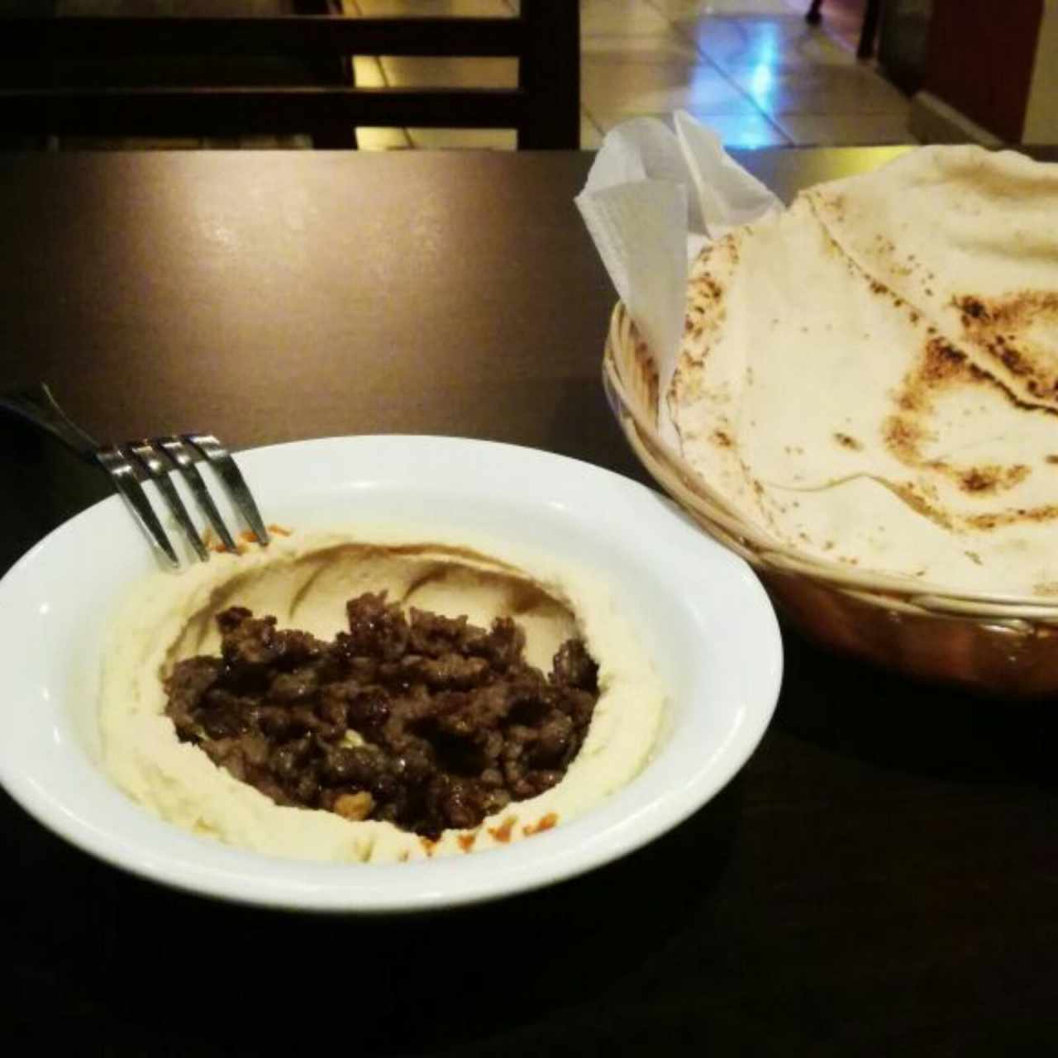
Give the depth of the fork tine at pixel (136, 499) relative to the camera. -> Roughly 50.6 cm from the viewpoint.
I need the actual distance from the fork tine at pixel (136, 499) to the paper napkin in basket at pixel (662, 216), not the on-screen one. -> roughly 16.3 cm
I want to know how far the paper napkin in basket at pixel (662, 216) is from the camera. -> I'd say 54.9 cm.
